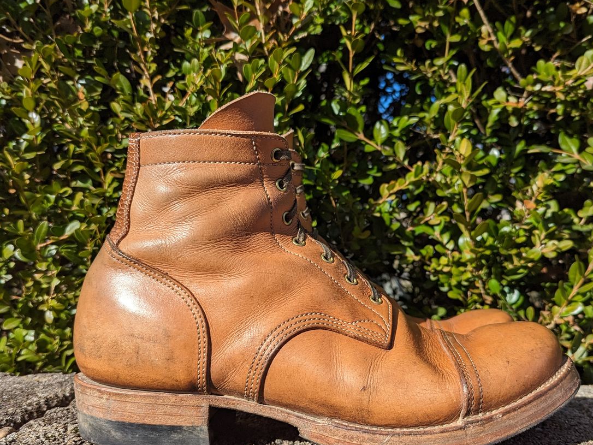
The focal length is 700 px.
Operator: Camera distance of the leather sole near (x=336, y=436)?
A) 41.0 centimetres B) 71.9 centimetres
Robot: A
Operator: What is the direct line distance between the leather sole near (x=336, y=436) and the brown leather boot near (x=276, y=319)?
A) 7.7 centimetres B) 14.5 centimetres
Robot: A
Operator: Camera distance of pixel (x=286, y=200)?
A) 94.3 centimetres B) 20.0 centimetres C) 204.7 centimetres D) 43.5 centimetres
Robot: D
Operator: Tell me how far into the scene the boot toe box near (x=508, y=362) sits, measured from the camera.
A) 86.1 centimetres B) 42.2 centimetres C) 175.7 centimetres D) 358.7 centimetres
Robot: B
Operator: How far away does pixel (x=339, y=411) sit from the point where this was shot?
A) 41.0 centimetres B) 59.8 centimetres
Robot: A
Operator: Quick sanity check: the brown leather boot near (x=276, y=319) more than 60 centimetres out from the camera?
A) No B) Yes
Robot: A
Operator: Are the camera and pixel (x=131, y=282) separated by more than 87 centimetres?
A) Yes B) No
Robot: B
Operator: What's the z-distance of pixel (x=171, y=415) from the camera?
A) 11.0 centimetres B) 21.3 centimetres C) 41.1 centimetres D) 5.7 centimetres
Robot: C
